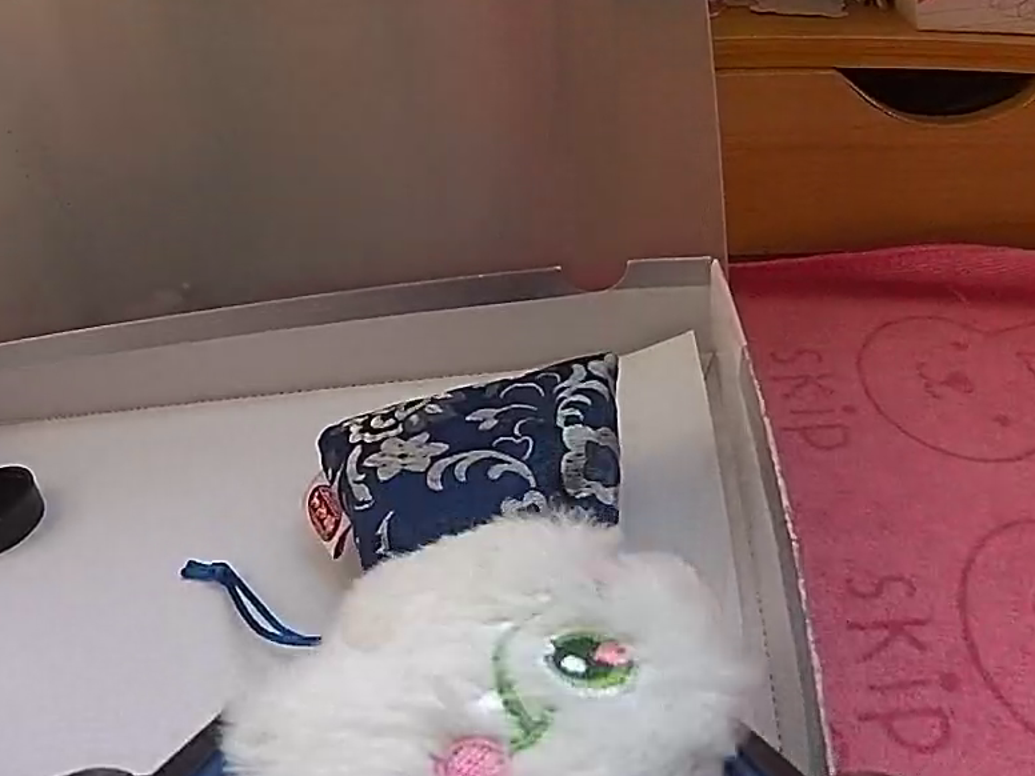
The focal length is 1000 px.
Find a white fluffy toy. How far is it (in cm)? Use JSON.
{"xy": [492, 764], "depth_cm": 11.3}
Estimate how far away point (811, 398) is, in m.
0.283
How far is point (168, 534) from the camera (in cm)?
27.4
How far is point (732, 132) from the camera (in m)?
0.312
